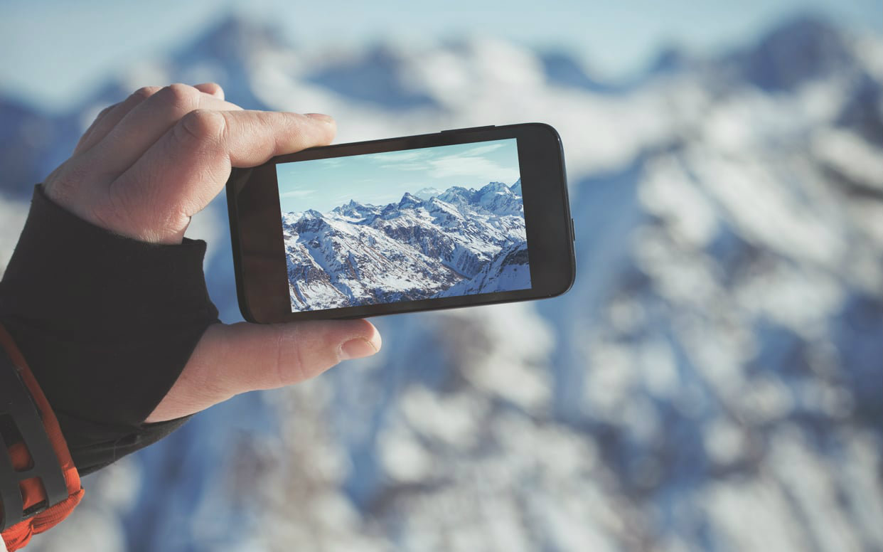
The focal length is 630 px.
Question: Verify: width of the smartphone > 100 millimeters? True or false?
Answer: False

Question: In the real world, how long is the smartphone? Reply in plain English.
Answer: In the real world, the longest dimension of the smartphone is about 122 millimeters.

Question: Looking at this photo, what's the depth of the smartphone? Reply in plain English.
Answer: Along the camera's viewing axis, the smartphone is 234 millimeters out.

